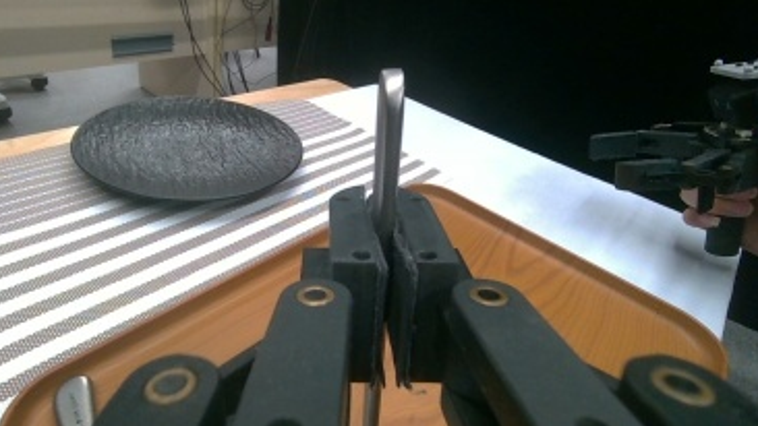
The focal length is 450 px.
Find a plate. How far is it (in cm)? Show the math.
Location: (193, 149)
Edge pixels: (71, 148), (301, 148)
Size in the image = 301 - 71 = 230 px
Physical size ≈ 20.3 cm
Distance = focal length · physical size / size in the image = 450 · 20.3 / 230 = 39.7 cm
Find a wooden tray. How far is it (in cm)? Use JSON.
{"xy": [618, 325], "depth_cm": 32.6}
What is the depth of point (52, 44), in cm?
130.3
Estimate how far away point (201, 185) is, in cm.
38.1
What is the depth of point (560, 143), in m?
1.05
